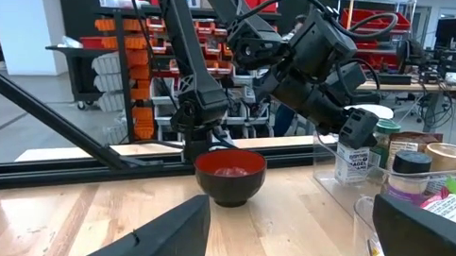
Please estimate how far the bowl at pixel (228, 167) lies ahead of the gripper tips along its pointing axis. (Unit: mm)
390 mm.
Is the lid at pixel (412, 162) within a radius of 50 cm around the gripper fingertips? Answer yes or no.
Yes.
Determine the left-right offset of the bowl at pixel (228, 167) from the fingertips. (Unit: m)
0.068 m left.
